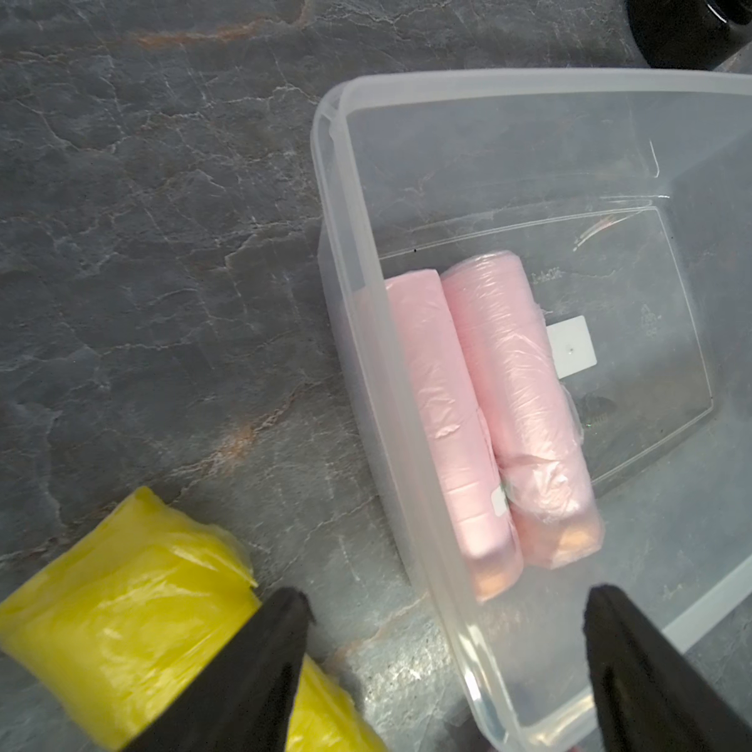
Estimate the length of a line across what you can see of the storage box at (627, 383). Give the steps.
True span ≈ 19.4 cm
Endpoints: (540, 70), (699, 637)
Span in pixels = √((699 − 540)² + (637 − 70)²) = 589 px
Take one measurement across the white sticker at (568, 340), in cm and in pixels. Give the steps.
True span ≈ 3.1 cm
Endpoints: (563, 321), (578, 371)
Span in pixels = √((578 − 563)² + (371 − 321)²) = 52 px
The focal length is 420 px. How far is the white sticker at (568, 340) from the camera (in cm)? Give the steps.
Depth = focal length × true span ÷ span in pixels = 420 × 3.1 ÷ 52 = 25.0 cm
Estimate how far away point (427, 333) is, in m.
0.174
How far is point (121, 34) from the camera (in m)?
0.179
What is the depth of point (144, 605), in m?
0.124
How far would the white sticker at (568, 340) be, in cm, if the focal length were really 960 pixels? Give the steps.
Depth = focal length × true span ÷ span in pixels = 960 × 3.1 ÷ 52 = 57.2 cm
